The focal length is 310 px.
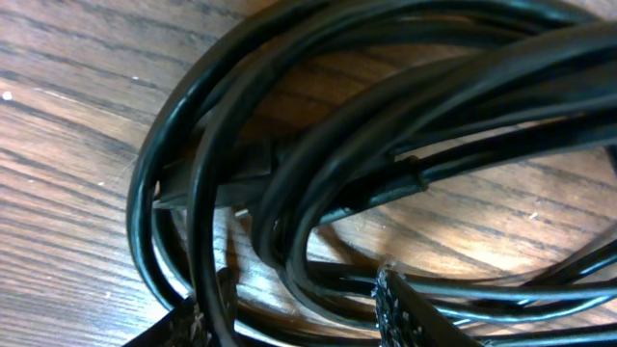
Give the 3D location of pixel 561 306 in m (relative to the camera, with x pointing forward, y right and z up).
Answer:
(0.103, 0.084, -0.044)

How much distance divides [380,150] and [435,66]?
0.019 metres

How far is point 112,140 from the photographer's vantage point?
0.076 meters

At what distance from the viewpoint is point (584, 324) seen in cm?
11.4

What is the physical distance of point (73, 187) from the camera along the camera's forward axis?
0.082 metres

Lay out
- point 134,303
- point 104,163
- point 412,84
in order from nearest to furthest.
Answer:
point 412,84 < point 104,163 < point 134,303

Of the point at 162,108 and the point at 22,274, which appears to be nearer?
the point at 162,108

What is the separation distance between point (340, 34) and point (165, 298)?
0.085 m

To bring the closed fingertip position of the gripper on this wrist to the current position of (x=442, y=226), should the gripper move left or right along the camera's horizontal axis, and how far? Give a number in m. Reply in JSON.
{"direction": "right", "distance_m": 0.040}

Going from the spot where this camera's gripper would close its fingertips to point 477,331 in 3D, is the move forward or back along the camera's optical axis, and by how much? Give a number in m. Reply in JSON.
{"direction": "forward", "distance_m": 0.019}

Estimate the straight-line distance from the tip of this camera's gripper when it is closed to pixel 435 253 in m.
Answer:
0.041

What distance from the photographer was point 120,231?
0.089m

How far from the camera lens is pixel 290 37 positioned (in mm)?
60

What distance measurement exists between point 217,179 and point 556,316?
118 millimetres

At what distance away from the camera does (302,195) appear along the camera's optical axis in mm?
67

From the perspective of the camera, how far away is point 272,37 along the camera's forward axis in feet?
0.204

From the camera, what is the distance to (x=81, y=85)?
2.72 inches

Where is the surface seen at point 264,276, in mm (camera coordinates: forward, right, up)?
(98, -14, -32)

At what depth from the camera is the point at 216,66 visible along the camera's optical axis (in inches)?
2.46

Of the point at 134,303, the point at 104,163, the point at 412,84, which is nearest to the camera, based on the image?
the point at 412,84

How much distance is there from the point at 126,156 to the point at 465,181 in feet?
0.288

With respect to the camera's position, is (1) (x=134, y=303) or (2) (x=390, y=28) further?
(1) (x=134, y=303)

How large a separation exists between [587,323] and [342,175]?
0.398 ft

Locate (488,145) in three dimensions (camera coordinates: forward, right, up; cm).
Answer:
(6.8, 3.9, 0.6)

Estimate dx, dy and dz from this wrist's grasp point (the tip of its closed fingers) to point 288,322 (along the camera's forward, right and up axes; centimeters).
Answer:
(1.4, -0.6, -1.8)

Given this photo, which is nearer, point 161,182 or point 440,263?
point 161,182

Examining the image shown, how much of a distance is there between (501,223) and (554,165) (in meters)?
0.021
